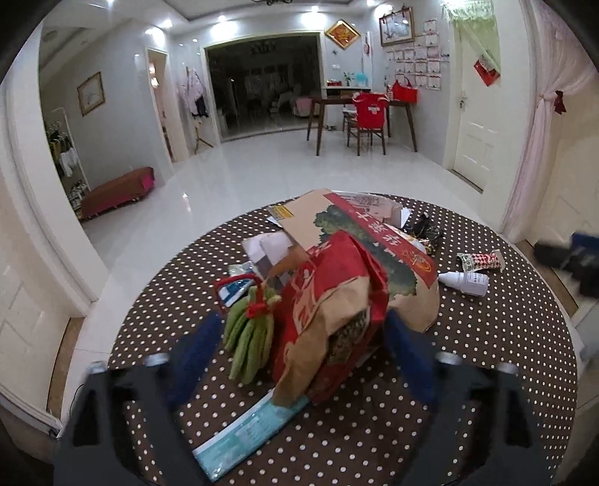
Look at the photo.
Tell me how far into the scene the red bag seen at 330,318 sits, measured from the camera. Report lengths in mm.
About 93mm.
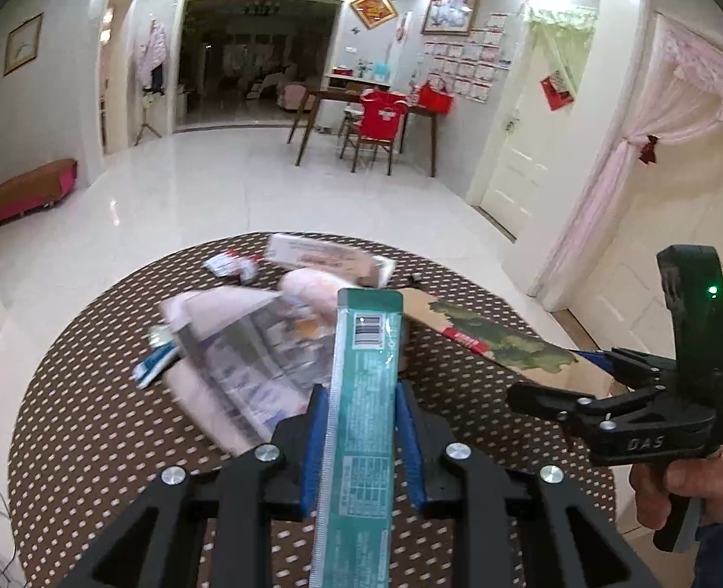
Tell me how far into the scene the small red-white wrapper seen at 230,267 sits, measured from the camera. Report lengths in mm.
About 321mm.
